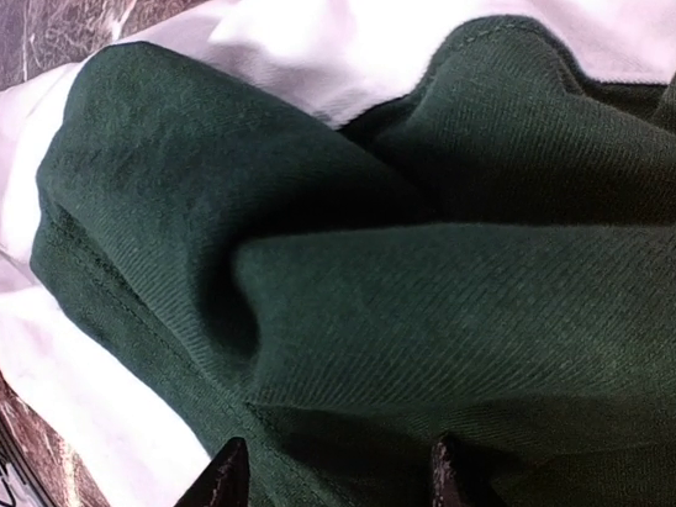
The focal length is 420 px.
What's the depth of the point at (x=478, y=58) in this frame in centimetres? Return JSON.

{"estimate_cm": 7}

ok so the point at (x=320, y=362) and the point at (x=420, y=450), which one is further away from the camera in this shot
Return JSON.

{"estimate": "point at (x=420, y=450)"}

Estimate the camera's range to the point at (x=445, y=105). [centimetres] Return JSON.

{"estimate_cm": 8}

Which sits in front relative to the camera, the point at (x=79, y=427) or the point at (x=332, y=306)? Return JSON.

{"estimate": "point at (x=332, y=306)"}

How far from the point at (x=320, y=362) is the point at (x=415, y=31) in centimetres? Return JSON.

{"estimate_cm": 7}

Range to the point at (x=415, y=31) in centimetres? Return JSON.

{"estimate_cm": 8}

